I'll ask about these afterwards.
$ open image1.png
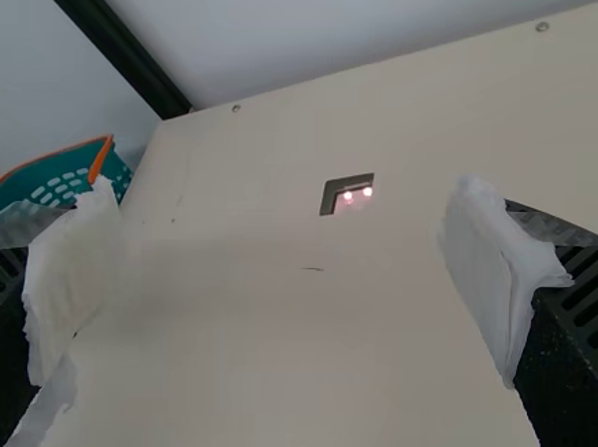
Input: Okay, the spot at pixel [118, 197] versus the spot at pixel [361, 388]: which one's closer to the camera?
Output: the spot at pixel [361, 388]
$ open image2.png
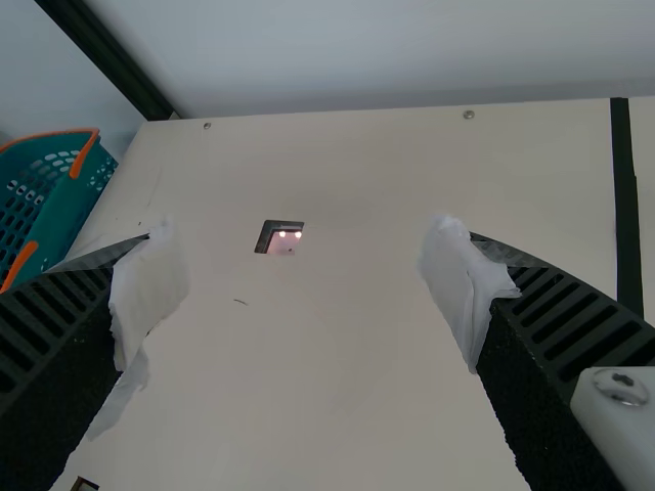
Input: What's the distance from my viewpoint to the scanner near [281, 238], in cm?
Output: around 54.3 cm
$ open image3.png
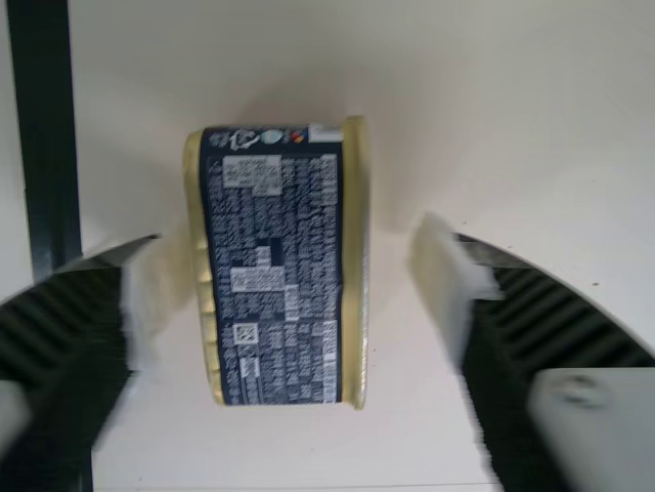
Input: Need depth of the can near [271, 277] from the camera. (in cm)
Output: around 11.5 cm
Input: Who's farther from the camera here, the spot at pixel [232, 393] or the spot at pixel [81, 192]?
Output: the spot at pixel [81, 192]
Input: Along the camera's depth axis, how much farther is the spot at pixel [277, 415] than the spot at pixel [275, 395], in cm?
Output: around 6.3 cm
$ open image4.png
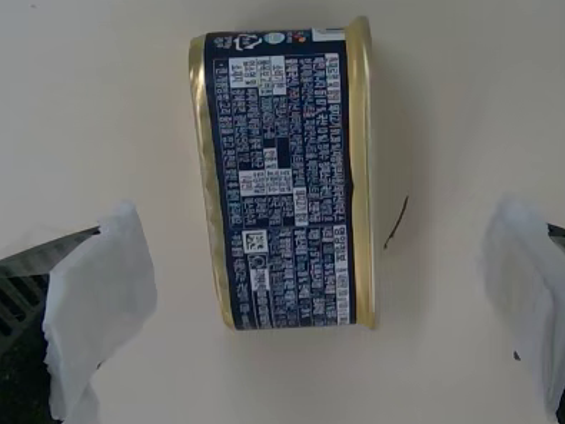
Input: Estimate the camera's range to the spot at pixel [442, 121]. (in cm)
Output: around 21.4 cm
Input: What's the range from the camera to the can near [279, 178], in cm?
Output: around 16.7 cm
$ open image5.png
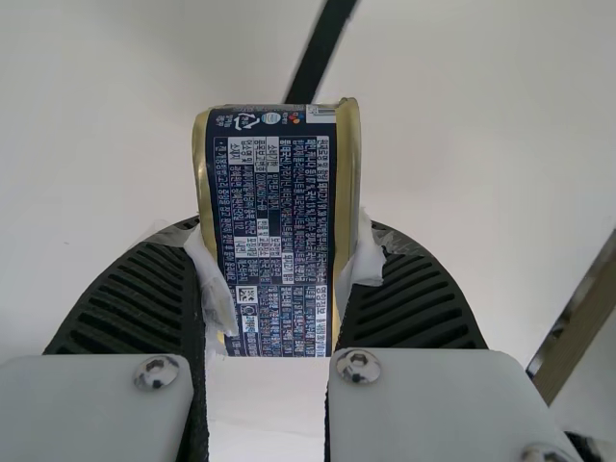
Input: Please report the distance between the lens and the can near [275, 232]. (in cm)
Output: around 10.3 cm
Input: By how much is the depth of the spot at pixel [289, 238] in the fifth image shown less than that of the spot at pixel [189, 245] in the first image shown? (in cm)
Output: 59.8 cm
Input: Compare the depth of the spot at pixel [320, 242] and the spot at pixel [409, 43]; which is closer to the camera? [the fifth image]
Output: the spot at pixel [320, 242]
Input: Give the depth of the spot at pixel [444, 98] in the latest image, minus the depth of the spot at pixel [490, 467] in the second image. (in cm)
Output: -7.5 cm
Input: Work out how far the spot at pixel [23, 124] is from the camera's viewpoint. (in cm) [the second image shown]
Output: around 100.6 cm
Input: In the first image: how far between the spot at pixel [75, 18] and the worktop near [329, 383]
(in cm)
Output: around 64.4 cm
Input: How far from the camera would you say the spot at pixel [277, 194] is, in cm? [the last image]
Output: around 9.9 cm
